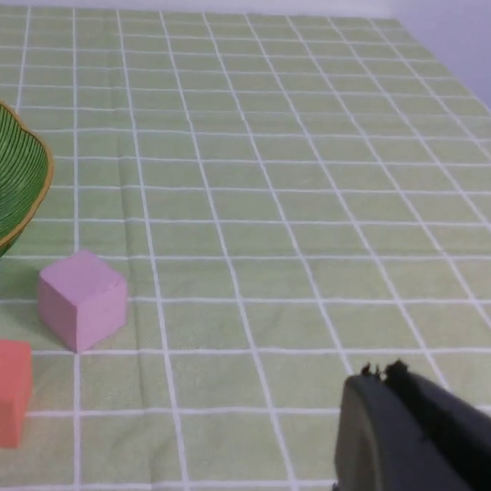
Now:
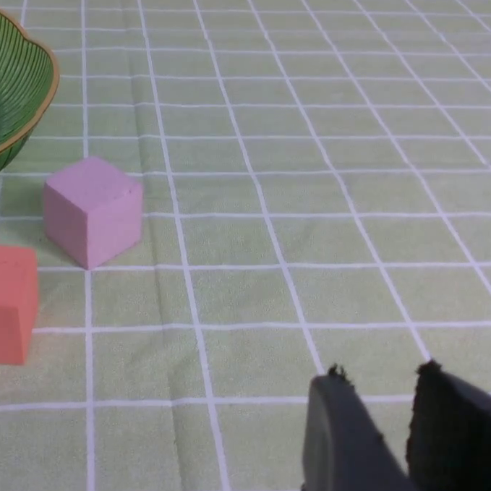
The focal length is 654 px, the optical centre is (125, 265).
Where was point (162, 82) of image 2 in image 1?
[147, 164]
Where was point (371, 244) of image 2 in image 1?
[333, 329]
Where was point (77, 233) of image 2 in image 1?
[67, 322]
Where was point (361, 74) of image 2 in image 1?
[330, 158]
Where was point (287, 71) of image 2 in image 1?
[261, 154]
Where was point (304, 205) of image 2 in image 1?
[273, 290]
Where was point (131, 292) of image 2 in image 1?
[115, 376]
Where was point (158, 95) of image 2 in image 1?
[143, 177]
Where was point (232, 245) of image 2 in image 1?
[208, 330]
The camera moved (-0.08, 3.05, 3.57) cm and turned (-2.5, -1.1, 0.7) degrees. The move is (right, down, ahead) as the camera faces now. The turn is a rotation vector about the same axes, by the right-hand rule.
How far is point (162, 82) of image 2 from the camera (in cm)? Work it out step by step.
Same point in image 1: (147, 164)
Lens distortion: small
With the camera's turn undone = (147, 164) rotated by (2.5, 1.1, -0.7) degrees = (158, 134)
Shift in y = 134 − 82 = 52 px
Pixels from centre = 134 − 265 = -131 px
Depth = (focal length × move down − pixels from centre × move ahead) / shift = (654 × 3.05 − (-131) × 3.57) / 52 = (1994.7 − (-467.67)) / 52 = 2462.37 / 52 = 47.4 cm
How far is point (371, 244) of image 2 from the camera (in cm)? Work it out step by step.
Same point in image 1: (333, 329)
Lens distortion: small
With the camera's turn undone = (333, 329) rotated by (2.5, 1.1, -0.7) degrees = (347, 298)
Shift in y = 298 − 244 = 54 px
Pixels from centre = 298 − 265 = 33 px
Depth = (focal length × move down − pixels from centre × move ahead) / shift = (654 × 3.05 − 33 × 3.57) / 54 = (1994.7 − 117.81) / 54 = 1876.89 / 54 = 34.8 cm
